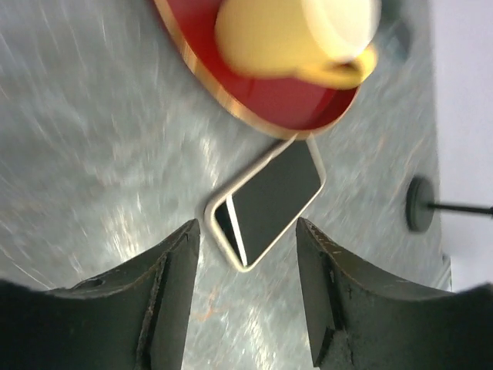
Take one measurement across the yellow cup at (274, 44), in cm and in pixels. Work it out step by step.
Actual size ≈ 11.6 cm
Endpoints: (217, 44), (370, 44)
Size in pixels = 370 - 217 = 153 px
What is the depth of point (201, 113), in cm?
25.1
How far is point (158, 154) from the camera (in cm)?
22.7
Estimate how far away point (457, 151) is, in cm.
66.4
